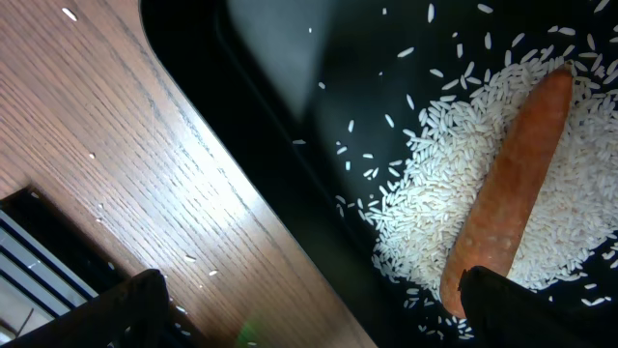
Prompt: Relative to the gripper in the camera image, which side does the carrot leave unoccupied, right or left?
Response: left

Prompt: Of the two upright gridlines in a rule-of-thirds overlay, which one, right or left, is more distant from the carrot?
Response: left

